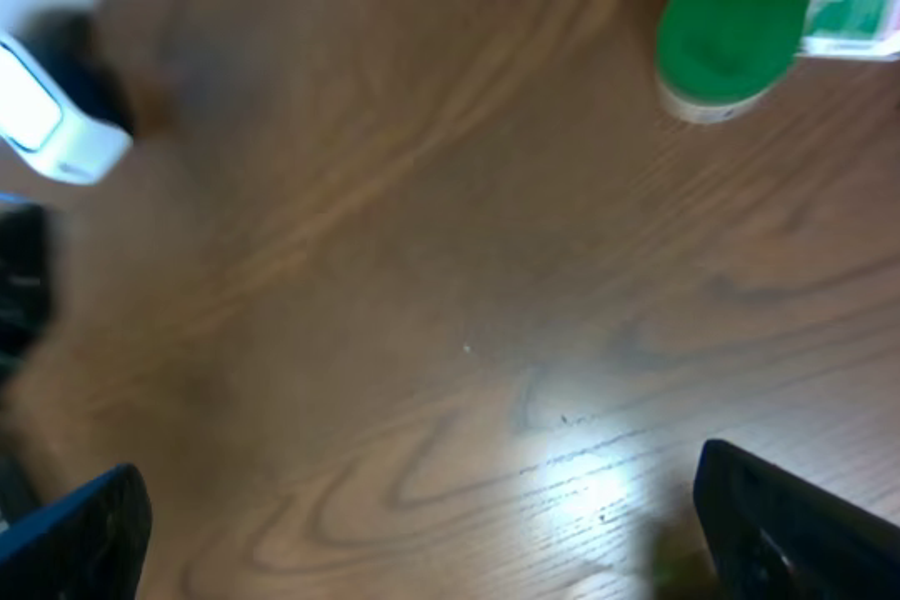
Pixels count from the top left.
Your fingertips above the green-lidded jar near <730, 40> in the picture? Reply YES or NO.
NO
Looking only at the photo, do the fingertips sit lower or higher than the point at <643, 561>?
higher
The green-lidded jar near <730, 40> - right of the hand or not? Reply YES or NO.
YES
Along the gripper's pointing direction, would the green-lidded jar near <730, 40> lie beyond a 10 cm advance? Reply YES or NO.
YES
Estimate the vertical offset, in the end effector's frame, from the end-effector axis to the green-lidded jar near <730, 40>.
up: 7.7 cm
